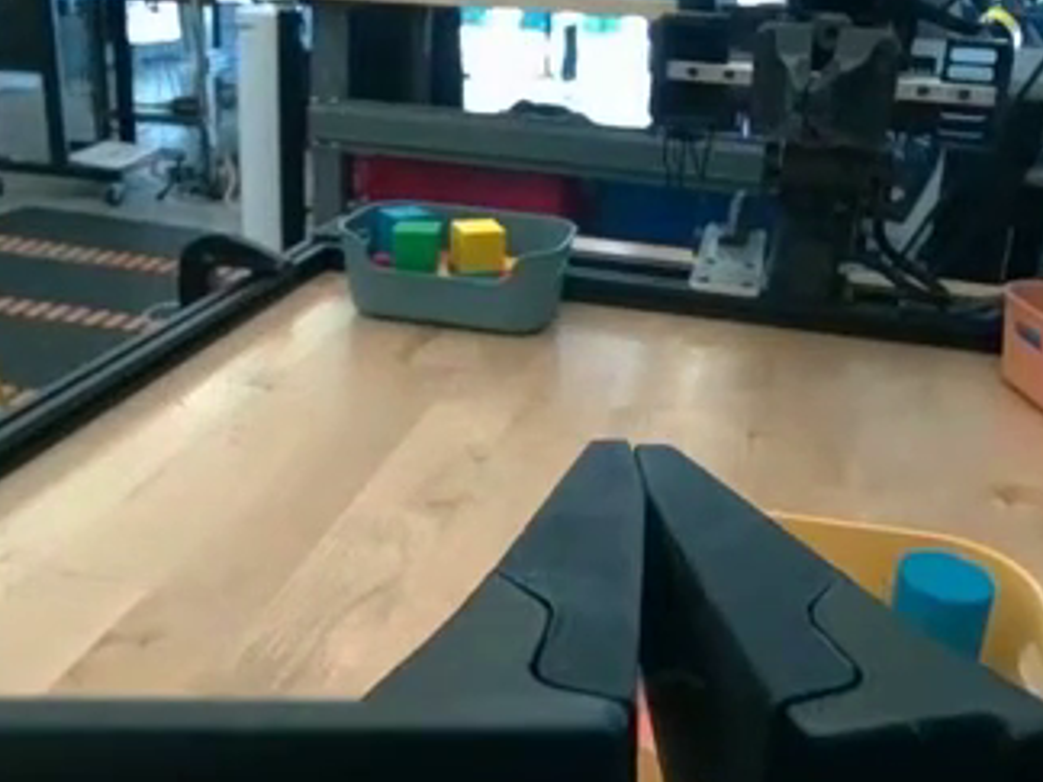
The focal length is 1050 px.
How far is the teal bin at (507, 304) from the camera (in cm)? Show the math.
Actual size ≈ 14.6 cm
Opposite edges: (345, 252), (562, 279)
Apparent size = √((562 - 345)² + (279 - 252)²) = 219 px
Distance = focal length × actual size / apparent size = 1050 × 14.6 / 219 = 70.0 cm
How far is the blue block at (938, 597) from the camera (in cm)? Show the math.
Actual size ≈ 2.9 cm
Opposite edges: (896, 584), (991, 615)
Apparent size = √((991 - 896)² + (615 - 584)²) = 100 px
Distance = focal length × actual size / apparent size = 1050 × 2.9 / 100 = 30.4 cm
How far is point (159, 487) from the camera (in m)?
0.47
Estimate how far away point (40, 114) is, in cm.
419.6
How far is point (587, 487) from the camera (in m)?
0.09
